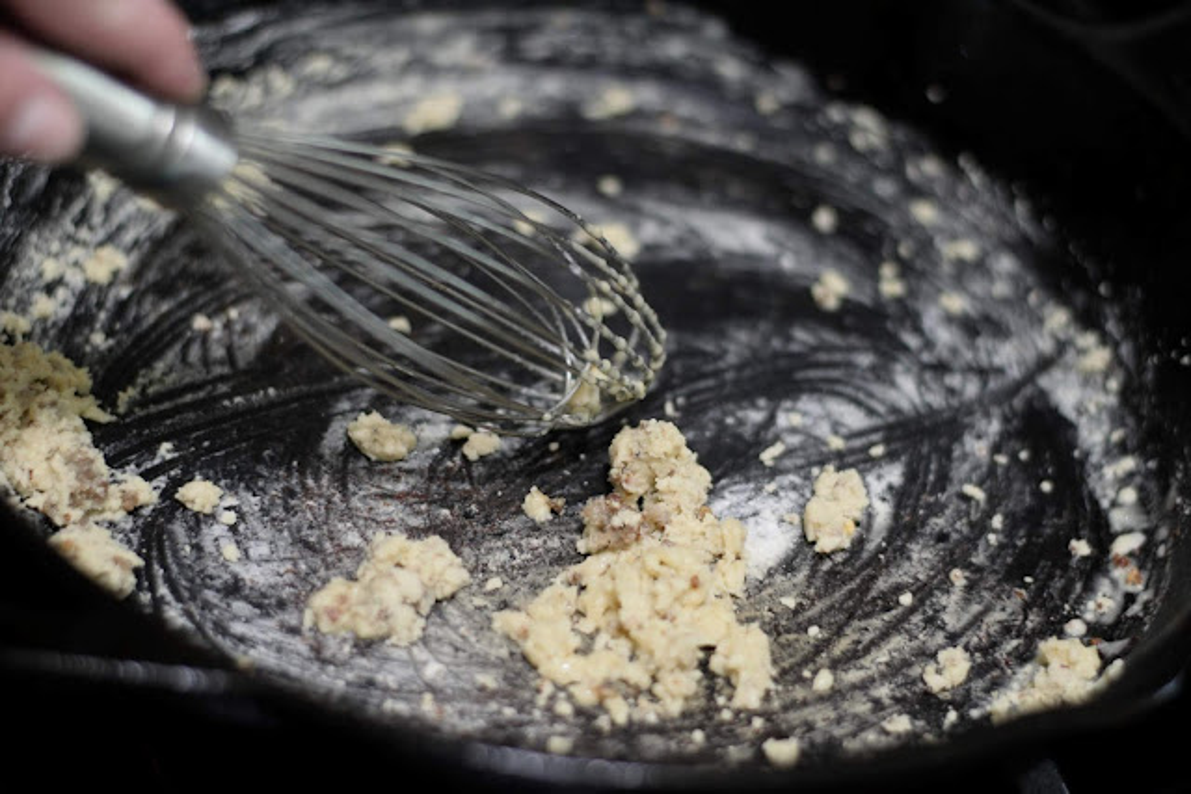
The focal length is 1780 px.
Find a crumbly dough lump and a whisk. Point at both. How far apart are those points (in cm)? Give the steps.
Crumbly dough lump: pixel (646, 592), depth ≈ 41.0 cm
Whisk: pixel (395, 259), depth ≈ 43.3 cm
Difference across the image ≈ 9.9 cm
Depth difference = 43.3 - 41.0 = 2.3 cm
Total distance = √(difference across the image² + depth difference²) = √(9.9² + 2.3²) = 10.2 cm
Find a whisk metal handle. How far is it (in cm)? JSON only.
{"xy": [146, 134], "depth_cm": 36.5}
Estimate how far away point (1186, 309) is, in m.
0.50
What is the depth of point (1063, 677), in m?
0.42
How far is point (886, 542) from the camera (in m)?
0.45
